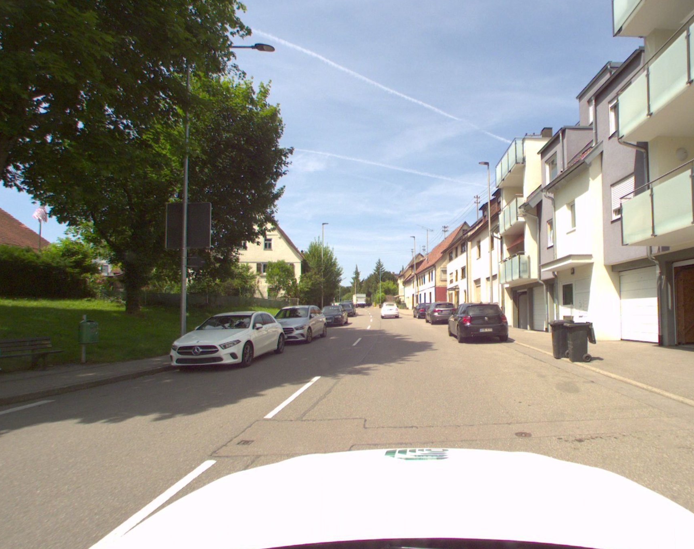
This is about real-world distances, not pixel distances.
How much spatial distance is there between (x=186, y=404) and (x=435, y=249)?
170ft

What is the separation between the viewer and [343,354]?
12055mm

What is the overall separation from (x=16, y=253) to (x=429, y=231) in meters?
40.9

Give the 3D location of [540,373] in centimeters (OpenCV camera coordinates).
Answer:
(398, 198, 735)

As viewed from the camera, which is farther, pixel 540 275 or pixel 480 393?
pixel 540 275

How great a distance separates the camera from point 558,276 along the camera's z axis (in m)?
14.6

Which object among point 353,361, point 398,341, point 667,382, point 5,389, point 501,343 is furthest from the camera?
point 398,341

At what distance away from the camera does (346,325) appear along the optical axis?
27674mm

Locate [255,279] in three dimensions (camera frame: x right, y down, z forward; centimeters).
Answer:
(-768, 50, 3624)

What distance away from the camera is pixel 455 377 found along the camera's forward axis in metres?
7.50

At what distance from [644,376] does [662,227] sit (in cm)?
350

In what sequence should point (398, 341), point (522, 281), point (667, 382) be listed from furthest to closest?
1. point (522, 281)
2. point (398, 341)
3. point (667, 382)

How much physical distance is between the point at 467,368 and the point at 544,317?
39.2 ft

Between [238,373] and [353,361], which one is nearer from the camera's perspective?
[238,373]

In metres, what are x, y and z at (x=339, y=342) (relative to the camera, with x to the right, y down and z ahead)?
(-0.17, 2.71, 15.85)

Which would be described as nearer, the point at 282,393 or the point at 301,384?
the point at 282,393

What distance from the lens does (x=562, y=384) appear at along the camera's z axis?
6262mm

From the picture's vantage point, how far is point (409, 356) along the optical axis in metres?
10.7

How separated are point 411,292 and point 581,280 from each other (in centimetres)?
4811

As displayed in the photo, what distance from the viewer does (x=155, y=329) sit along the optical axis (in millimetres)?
16771

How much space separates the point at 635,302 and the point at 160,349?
14908 millimetres

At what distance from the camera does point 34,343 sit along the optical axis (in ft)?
34.5

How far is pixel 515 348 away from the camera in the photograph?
1094 cm
